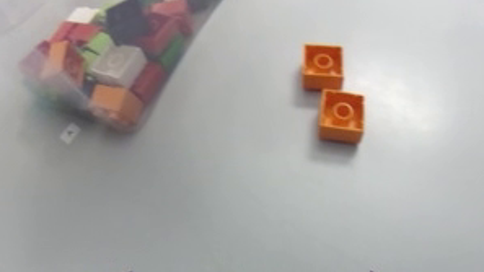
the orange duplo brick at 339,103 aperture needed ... 3.3cm
